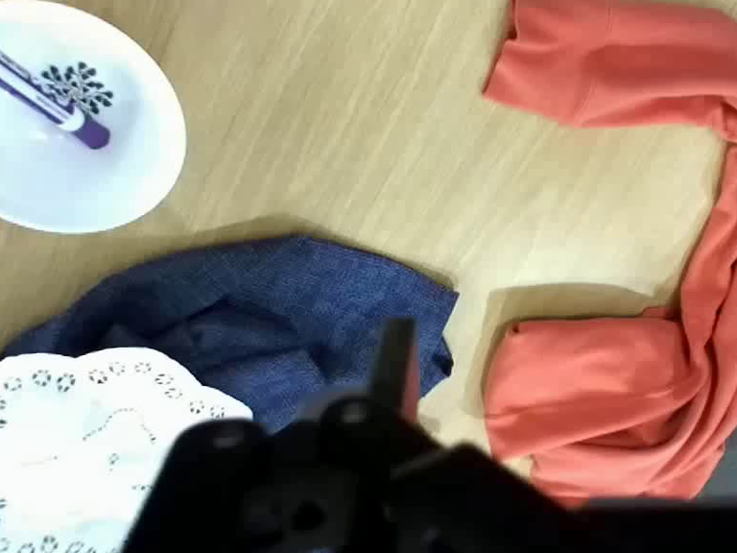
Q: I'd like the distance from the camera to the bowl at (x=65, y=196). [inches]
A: Roughly 20.2 inches.
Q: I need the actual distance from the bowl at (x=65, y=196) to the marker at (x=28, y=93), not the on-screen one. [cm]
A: Roughly 7.9 centimeters in a straight line.
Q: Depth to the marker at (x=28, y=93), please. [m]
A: Roughly 0.459 meters.
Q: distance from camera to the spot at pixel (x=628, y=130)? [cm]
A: Its depth is about 58.9 centimeters.
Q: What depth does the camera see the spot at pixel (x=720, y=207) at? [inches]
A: Somewhere near 25.2 inches.
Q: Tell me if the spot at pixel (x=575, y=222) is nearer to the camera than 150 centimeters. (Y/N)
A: Y
